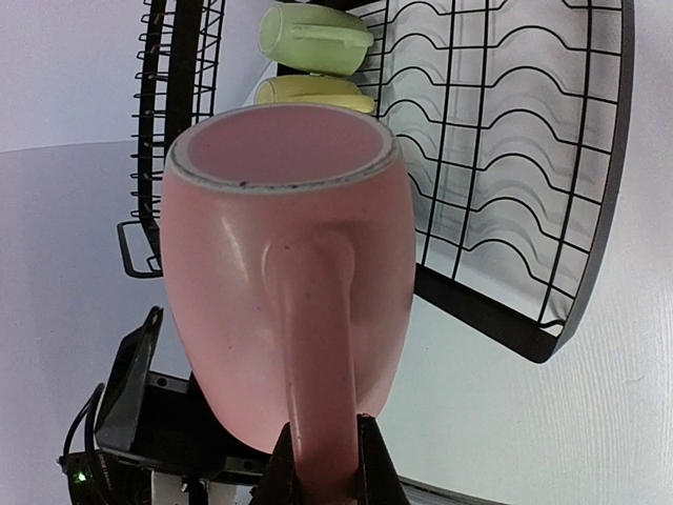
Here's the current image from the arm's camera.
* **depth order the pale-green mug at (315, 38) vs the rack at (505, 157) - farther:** The pale-green mug
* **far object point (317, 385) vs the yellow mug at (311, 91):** The yellow mug at (311, 91)
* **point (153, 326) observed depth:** 5.3 inches
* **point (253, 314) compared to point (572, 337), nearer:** Point (253, 314)
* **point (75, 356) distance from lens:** 22.9 inches
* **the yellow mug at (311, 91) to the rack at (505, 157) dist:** 7.7 inches
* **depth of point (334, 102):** 13.1 inches
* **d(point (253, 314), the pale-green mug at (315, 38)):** 13.3 inches
